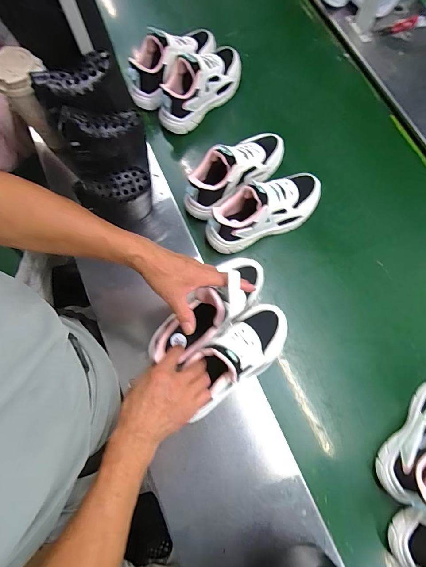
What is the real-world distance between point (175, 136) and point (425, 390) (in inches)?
29.72

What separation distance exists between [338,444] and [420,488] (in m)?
0.13

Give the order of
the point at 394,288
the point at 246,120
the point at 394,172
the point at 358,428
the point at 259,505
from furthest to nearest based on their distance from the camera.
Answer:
the point at 246,120, the point at 394,172, the point at 394,288, the point at 358,428, the point at 259,505

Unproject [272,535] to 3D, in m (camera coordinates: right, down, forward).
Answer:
(0.095, 0.406, 0.504)

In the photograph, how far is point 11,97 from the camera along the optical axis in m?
0.57

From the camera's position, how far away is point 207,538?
506mm

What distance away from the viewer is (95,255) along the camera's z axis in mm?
421

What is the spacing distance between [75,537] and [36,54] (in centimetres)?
71.5

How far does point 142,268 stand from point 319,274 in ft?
1.26

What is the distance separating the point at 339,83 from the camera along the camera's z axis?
768 millimetres

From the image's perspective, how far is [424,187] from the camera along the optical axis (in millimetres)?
696

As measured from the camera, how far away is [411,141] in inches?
28.48

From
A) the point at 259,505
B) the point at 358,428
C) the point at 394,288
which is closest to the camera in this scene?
the point at 259,505

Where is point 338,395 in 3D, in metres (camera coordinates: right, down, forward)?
(0.234, 0.210, 0.585)

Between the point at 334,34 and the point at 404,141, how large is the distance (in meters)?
0.34

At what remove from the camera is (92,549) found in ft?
1.01

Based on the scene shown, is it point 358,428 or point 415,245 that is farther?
point 415,245

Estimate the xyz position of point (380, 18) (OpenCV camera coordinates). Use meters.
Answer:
(0.419, -0.665, 0.786)

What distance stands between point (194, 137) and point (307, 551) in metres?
0.85

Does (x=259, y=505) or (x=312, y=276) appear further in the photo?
(x=312, y=276)

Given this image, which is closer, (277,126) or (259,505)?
(259,505)

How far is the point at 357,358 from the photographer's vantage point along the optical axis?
0.60m

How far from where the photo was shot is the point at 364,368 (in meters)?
0.59
